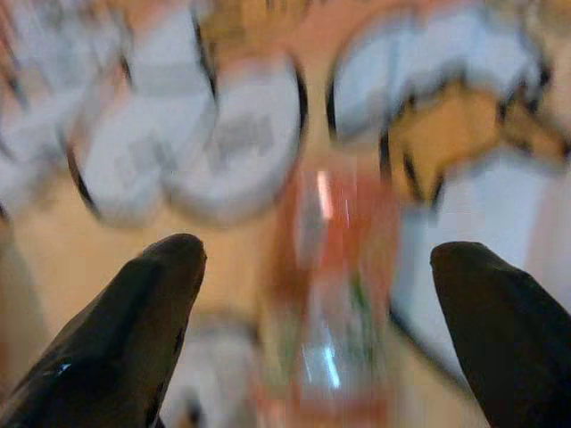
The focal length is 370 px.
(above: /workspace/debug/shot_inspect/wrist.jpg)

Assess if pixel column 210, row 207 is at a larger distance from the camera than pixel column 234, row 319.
Yes
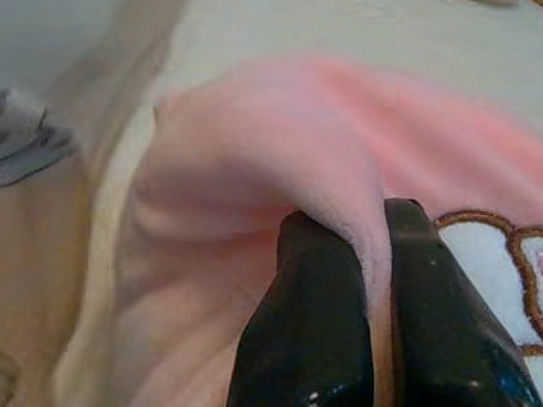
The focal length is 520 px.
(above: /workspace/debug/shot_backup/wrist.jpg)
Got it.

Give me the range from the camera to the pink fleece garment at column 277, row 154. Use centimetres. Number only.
9.1
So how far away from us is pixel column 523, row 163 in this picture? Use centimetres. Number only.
13.6
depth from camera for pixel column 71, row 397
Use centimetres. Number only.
28.7
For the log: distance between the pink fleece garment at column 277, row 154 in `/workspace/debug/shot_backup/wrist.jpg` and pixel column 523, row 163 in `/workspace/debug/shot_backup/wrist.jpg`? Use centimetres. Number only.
8.1
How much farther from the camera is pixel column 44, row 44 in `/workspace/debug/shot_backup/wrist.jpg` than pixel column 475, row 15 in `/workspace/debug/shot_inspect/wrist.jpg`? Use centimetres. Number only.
16.8
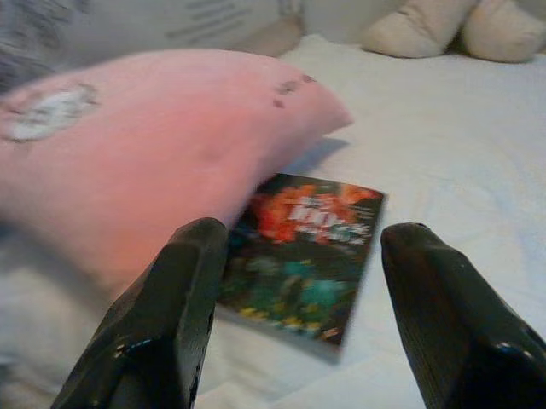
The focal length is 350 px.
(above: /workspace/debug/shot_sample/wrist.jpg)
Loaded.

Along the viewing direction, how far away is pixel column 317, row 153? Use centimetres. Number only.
51.1
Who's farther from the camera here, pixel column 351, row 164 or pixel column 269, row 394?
pixel column 351, row 164
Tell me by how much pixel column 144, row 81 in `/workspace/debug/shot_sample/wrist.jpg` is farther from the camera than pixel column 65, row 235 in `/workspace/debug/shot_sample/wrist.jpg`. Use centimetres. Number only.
8.3
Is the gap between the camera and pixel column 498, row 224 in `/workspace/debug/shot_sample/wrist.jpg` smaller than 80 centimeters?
Yes
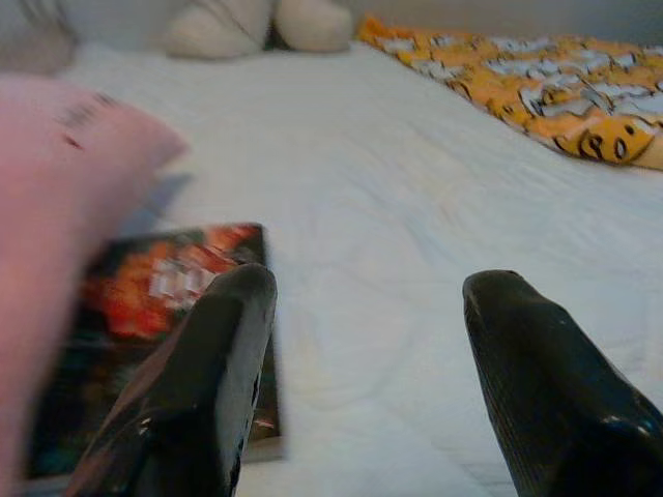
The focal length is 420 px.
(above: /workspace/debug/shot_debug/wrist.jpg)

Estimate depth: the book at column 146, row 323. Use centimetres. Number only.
28.7
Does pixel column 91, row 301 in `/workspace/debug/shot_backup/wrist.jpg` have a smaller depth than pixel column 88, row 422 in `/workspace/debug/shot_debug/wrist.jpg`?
No
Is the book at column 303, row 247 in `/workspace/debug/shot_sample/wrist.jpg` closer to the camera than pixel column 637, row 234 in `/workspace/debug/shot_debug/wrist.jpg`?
Yes
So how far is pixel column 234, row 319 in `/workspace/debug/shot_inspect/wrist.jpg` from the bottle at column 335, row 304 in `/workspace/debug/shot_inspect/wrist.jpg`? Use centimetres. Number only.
4.1
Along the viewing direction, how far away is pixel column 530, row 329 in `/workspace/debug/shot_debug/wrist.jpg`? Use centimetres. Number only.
7.3
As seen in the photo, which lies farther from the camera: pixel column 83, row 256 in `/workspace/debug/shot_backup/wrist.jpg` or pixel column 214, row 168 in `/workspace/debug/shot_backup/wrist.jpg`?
pixel column 83, row 256 in `/workspace/debug/shot_backup/wrist.jpg`
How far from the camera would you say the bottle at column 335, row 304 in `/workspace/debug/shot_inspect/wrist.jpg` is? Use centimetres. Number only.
13.8
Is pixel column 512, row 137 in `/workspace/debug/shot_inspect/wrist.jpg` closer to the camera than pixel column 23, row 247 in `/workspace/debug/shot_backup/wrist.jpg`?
Yes
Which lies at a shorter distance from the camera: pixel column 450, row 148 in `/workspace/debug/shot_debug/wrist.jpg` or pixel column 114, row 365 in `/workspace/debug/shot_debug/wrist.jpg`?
pixel column 114, row 365 in `/workspace/debug/shot_debug/wrist.jpg`
